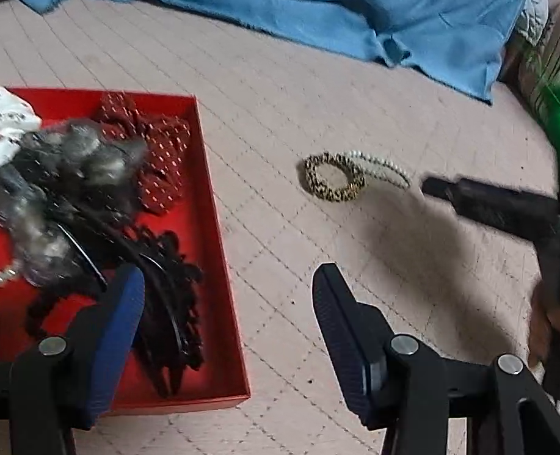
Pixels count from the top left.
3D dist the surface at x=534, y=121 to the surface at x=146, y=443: 86 cm
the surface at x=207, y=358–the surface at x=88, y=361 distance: 14 cm
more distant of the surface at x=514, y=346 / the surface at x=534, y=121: the surface at x=534, y=121
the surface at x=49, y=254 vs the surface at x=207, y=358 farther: the surface at x=207, y=358
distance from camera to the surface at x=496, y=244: 37 cm
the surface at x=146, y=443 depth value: 17 cm
